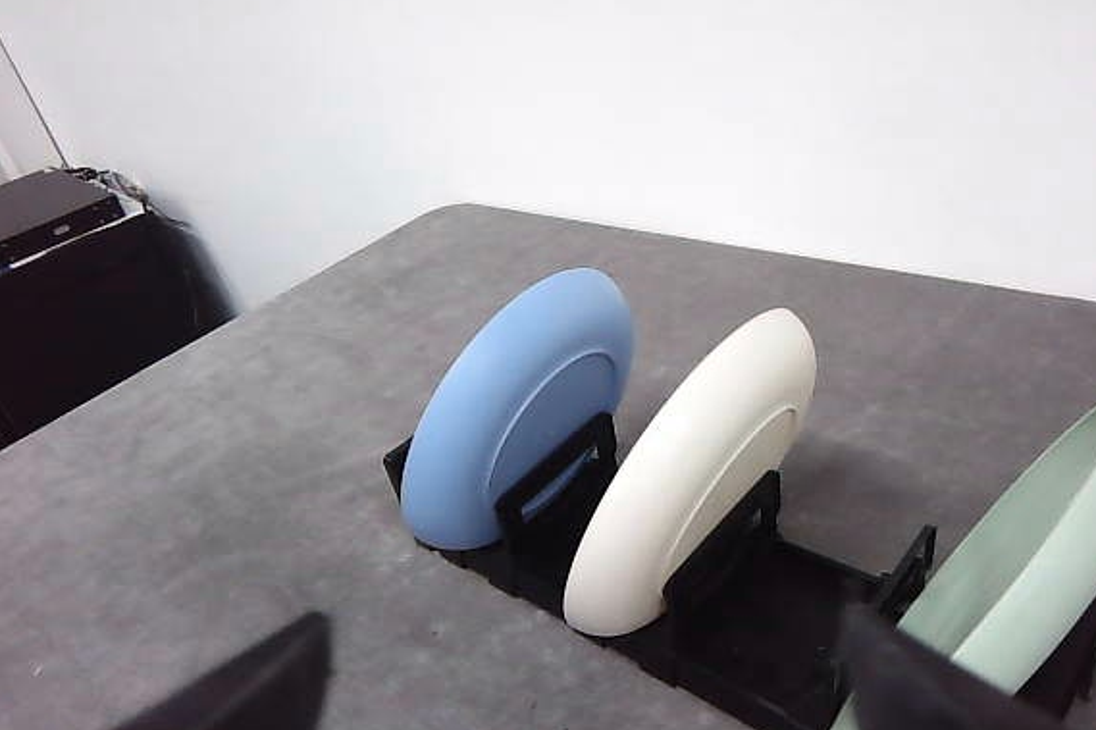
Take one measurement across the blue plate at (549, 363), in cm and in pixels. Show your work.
Actual size ≈ 18.5 cm
Opposite edges: (408, 523), (619, 291)
Size in pixels = sqrt((619 - 408)^2 + (523 - 291)^2) = 314 px
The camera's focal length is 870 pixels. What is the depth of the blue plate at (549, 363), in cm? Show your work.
Distance from the camera = focal length * actual size / size in pixels = 870 * 18.5 / 314 = 51.3 cm
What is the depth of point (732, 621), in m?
0.50
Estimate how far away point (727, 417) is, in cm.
39.3
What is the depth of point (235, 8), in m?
1.20
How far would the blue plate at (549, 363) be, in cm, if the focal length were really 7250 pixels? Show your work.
Distance from the camera = focal length * actual size / size in pixels = 7250 * 18.5 / 314 = 427.1 cm
